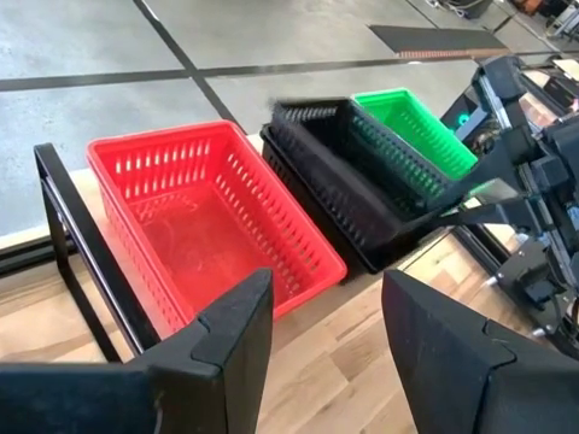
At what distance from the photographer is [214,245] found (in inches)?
12.27

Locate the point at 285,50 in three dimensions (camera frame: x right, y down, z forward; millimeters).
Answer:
(-29, -1188, 2785)

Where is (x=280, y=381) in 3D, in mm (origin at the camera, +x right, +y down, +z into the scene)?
(-10, 178, 421)

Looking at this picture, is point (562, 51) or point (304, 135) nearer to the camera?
point (304, 135)

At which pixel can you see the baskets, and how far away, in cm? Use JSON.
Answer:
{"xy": [212, 223], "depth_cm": 32.2}

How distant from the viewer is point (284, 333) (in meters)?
0.29

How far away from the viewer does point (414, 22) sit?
4375 millimetres

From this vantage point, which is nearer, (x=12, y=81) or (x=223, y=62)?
(x=12, y=81)

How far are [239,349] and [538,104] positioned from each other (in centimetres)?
185.4

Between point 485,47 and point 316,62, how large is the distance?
322.6 centimetres

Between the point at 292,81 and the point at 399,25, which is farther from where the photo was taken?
the point at 399,25

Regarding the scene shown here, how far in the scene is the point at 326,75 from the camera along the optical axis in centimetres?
279.2

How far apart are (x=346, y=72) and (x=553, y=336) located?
8.682 ft

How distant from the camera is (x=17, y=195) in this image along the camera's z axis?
1.36 meters

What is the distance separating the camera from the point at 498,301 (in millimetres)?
652

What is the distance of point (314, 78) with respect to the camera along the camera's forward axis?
8.837 feet

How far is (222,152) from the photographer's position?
329 mm

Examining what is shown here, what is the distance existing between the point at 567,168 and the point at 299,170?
0.19 m
